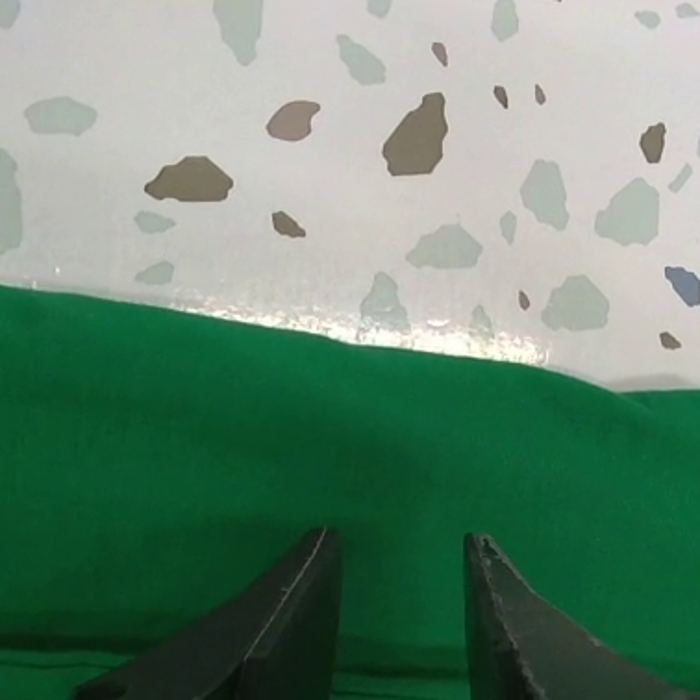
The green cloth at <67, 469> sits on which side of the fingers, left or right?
left
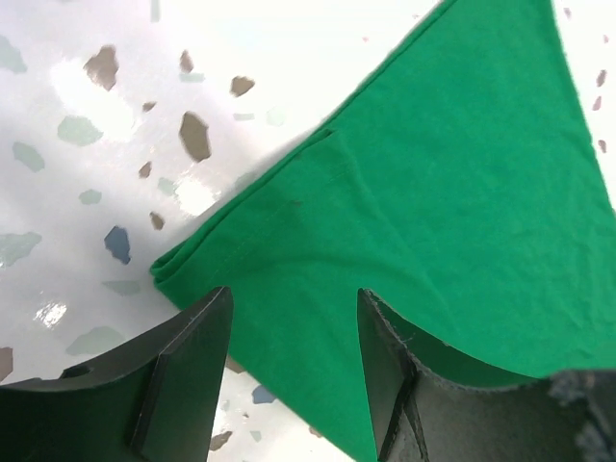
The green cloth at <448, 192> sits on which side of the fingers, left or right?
right
